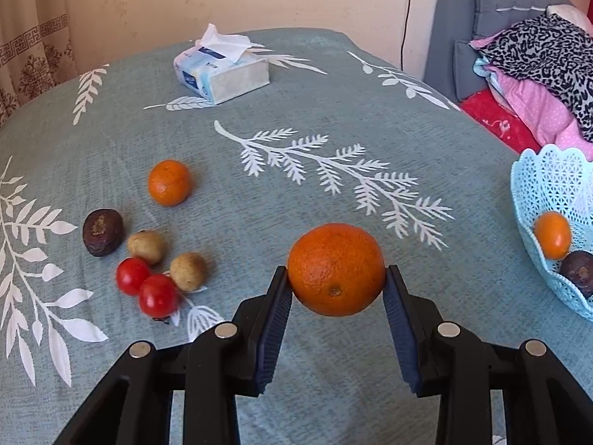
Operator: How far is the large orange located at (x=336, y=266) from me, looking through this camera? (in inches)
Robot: Around 4.2 inches.
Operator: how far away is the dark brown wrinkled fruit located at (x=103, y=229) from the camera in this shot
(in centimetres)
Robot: It's 18.0 centimetres away.
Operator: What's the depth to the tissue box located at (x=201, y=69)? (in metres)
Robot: Maybe 0.325 metres.
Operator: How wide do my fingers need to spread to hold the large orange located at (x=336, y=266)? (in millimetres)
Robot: 37 millimetres
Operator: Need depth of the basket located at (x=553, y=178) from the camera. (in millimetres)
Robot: I'd say 254 millimetres.
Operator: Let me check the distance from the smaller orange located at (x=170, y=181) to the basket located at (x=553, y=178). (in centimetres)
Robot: 36.7 centimetres
